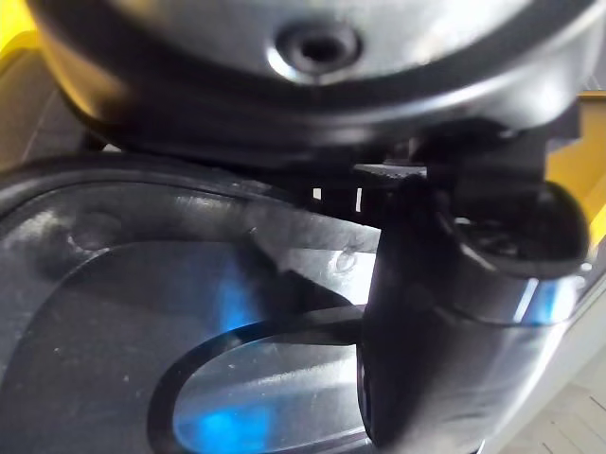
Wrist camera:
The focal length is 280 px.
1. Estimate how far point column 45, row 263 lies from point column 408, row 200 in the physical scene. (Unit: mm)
roughly 79 mm
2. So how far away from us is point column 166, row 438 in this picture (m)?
Its depth is about 0.097 m.
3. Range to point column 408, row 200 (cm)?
About 6.1 cm from the camera.
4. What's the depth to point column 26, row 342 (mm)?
Depth: 66 mm.
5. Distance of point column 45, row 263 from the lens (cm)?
About 6.0 cm.
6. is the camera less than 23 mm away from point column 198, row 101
No.
